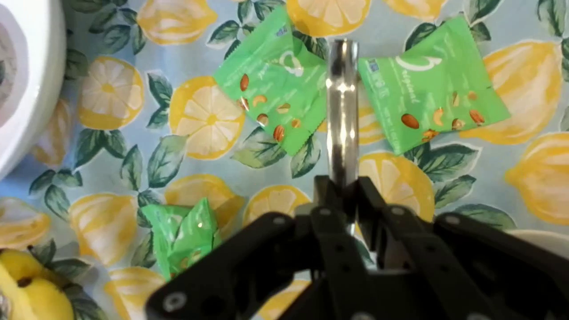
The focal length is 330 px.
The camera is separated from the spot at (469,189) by 10 inches.
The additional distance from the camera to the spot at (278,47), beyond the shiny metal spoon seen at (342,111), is 4 inches.
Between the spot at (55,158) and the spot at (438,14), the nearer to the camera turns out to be the spot at (438,14).
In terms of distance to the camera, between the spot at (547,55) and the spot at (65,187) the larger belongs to the spot at (65,187).
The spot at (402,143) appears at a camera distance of 10 inches.
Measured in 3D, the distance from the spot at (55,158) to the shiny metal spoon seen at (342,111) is 12 inches.
